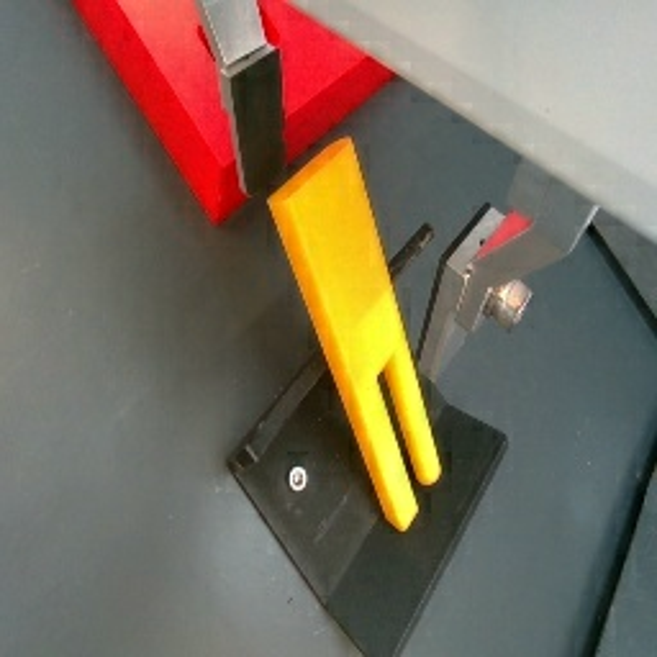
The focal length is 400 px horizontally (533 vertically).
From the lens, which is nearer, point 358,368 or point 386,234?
point 358,368

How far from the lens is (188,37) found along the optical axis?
0.206 m

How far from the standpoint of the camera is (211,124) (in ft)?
0.654

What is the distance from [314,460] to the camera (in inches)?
8.77

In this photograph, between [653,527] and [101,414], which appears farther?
[653,527]

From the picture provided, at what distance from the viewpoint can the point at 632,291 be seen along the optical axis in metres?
0.349

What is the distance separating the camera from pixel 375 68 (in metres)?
0.272

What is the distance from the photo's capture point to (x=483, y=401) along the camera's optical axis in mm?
278

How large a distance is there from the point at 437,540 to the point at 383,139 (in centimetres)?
21.1

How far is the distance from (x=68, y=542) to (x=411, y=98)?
0.316m

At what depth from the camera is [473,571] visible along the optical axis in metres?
0.248

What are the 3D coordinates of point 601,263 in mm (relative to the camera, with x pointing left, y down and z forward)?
(-249, -44, 351)

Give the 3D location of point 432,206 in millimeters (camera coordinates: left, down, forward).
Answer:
(-84, -69, 301)

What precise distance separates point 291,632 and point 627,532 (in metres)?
0.258

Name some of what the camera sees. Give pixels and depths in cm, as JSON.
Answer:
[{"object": "dark fixture", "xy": [352, 535], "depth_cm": 22.1}]

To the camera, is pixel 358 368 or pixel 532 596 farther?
pixel 532 596

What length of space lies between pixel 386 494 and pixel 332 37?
0.199 metres

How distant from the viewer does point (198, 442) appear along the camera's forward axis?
0.697ft
